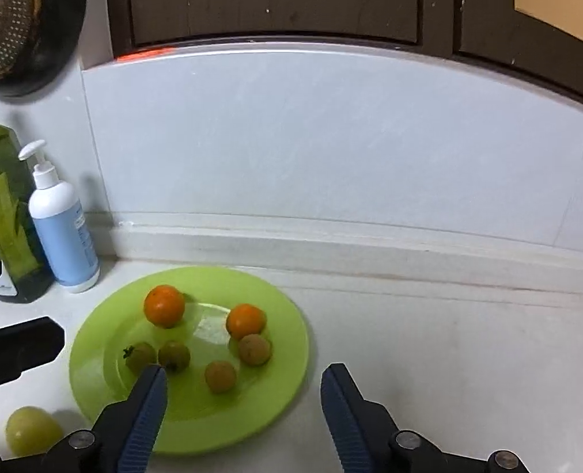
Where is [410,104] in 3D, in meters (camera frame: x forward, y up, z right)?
(0.324, 0.132, 0.120)

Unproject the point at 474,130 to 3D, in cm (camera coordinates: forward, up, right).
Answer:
(32.9, 11.4, 19.5)

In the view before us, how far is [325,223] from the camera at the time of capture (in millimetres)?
403

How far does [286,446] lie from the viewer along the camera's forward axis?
0.24 metres

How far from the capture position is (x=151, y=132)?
35.7cm

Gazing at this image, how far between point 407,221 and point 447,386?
0.19m

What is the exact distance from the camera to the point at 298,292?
1.278 feet

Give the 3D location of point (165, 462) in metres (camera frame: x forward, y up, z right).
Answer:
(0.214, -0.168, -0.090)

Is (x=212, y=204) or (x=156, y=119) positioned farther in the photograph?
(x=212, y=204)

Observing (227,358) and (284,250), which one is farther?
(284,250)

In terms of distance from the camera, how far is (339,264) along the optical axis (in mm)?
413

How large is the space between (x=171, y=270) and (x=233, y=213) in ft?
0.32

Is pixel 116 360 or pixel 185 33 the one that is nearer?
pixel 116 360

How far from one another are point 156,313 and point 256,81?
245mm

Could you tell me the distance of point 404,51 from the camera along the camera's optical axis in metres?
0.35

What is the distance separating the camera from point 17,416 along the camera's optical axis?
0.18 meters

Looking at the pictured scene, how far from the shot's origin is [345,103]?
33.1 cm

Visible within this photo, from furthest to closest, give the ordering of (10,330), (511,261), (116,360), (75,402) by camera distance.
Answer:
(511,261)
(116,360)
(75,402)
(10,330)

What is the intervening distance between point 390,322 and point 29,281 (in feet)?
1.38

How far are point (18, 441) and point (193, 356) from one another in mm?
174

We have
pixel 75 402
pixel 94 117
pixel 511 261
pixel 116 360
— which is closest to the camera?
pixel 75 402

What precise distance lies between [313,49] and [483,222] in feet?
0.88

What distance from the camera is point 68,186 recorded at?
12.96 inches
